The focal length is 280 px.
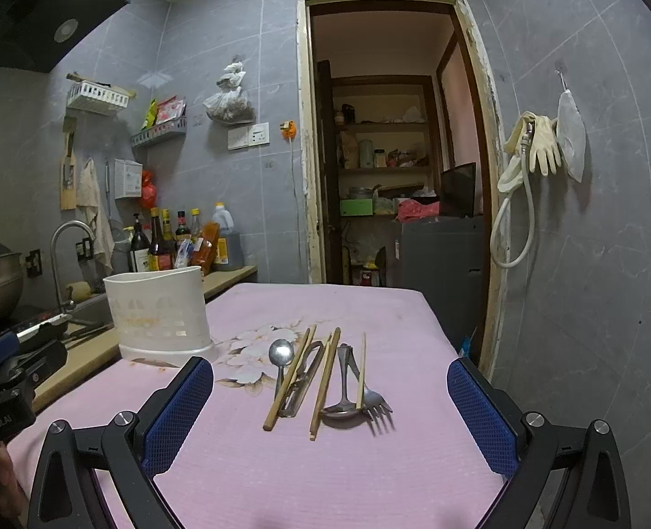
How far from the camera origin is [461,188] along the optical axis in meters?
1.398

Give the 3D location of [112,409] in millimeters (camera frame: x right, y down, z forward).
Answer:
(-246, 162, 217)

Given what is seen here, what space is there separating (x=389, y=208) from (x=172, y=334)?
6.642ft

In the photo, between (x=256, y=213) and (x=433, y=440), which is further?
(x=256, y=213)

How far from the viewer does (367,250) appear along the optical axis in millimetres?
2284

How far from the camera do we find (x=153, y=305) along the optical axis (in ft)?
1.041

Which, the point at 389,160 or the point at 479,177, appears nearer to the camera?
the point at 479,177

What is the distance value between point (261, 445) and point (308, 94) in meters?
1.081

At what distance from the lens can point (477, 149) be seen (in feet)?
4.391

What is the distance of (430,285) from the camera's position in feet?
4.437

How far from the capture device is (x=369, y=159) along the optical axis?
2.150 metres

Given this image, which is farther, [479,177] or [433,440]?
[479,177]

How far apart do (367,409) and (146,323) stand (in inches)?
12.03

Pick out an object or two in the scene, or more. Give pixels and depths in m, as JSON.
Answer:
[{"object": "spoon", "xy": [281, 353], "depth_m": 0.356}, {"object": "fork", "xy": [376, 404], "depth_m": 0.244}]

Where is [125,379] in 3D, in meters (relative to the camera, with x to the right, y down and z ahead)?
(-0.275, 0.153, 0.285)

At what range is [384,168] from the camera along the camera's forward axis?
2.109 metres

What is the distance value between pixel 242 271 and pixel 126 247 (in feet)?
1.682

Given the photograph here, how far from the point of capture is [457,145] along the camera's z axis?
1702 mm
